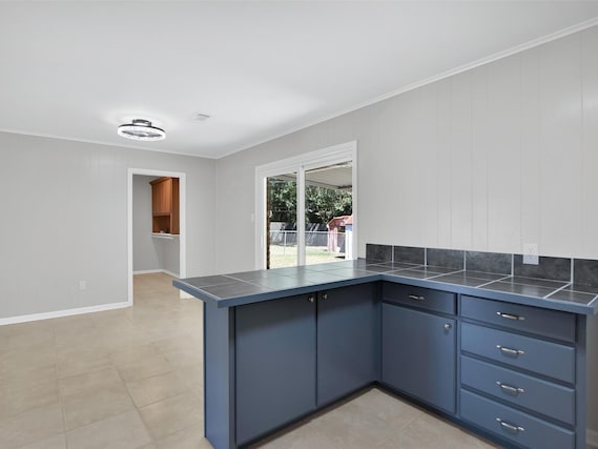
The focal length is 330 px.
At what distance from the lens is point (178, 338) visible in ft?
11.8

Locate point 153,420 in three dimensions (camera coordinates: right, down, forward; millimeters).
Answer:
(-940, 1266, 2110)

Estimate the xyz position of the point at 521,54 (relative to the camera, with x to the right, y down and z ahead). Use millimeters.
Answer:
(1472, -1126, 2199)

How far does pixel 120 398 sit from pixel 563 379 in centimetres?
274

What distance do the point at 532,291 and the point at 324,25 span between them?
6.19 feet

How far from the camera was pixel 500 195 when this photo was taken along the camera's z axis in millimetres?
2293

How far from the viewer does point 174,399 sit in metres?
2.36

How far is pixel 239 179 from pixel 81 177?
7.22 ft

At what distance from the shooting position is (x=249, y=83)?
274 cm

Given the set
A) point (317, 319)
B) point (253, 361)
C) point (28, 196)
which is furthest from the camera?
point (28, 196)

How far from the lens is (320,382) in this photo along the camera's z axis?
82.5 inches

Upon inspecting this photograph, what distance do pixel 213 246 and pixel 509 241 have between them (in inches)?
182

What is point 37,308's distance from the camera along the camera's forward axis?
13.9ft

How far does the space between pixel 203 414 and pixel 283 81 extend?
2.53 meters

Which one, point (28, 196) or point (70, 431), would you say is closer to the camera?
point (70, 431)

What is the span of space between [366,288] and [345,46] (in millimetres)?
1663

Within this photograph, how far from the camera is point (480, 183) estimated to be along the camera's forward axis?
7.85 feet

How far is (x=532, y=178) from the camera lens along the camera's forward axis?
215cm

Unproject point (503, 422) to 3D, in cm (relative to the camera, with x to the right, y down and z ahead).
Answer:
(111, 107, 181)

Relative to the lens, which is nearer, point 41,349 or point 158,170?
point 41,349

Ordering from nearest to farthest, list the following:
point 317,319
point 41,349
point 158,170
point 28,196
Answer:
point 317,319
point 41,349
point 28,196
point 158,170

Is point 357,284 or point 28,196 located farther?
point 28,196

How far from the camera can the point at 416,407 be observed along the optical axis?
2263mm
